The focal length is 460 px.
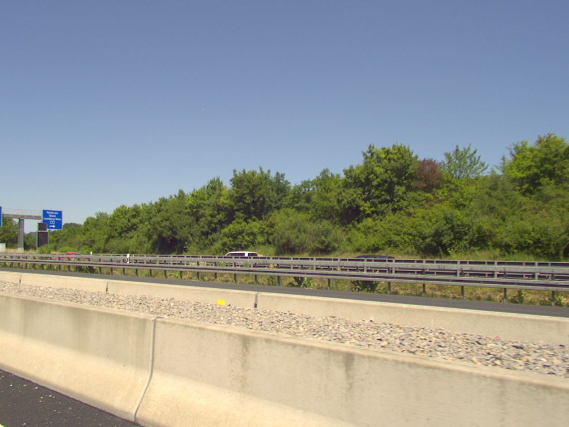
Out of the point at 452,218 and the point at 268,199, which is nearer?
the point at 452,218

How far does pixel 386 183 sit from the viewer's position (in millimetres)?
50632

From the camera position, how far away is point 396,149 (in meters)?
53.1

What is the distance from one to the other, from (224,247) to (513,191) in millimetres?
34041

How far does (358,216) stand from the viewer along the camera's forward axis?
175ft

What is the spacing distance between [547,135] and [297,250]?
85.9 feet

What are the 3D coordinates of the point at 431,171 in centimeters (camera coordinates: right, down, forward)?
(1410, -391, 4799)

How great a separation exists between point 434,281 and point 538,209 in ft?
89.6

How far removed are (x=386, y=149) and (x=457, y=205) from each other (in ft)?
34.8

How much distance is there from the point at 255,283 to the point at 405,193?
3007 centimetres

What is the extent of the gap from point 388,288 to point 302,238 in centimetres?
3198

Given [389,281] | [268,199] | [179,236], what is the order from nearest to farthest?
[389,281] < [268,199] < [179,236]

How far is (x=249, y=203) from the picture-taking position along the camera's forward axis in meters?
60.4

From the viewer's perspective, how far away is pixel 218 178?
72805 mm

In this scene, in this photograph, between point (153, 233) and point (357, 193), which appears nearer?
point (357, 193)

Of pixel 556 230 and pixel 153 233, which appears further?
pixel 153 233

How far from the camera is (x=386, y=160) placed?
51.8 metres

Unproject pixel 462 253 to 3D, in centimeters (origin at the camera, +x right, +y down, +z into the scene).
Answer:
(1460, 332, 4092)

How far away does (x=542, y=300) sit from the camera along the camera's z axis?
16462 mm

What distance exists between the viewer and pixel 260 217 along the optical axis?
200 feet

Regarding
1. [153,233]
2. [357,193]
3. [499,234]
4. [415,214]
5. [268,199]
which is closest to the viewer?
[499,234]

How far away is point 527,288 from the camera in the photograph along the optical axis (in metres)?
16.2

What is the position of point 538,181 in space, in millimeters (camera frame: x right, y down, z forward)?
(20297, -2437, 40922)
